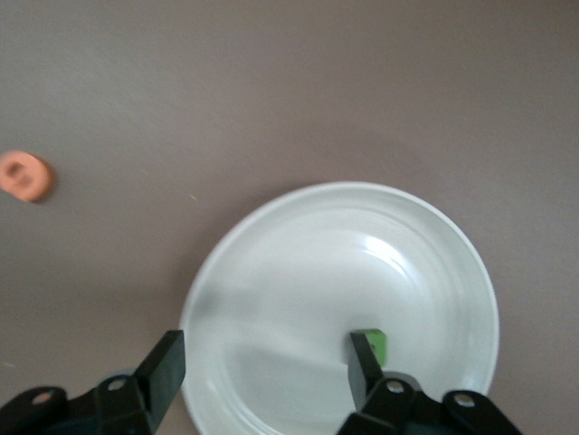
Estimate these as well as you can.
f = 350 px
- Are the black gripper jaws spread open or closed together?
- spread open
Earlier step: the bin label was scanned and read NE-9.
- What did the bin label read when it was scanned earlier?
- NE-9
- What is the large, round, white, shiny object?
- a plate
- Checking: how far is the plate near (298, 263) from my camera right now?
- Around 0.220m.
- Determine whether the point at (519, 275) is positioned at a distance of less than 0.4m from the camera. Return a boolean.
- true
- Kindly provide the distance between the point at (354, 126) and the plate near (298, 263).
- Around 0.095m.
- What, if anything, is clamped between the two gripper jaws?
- nothing
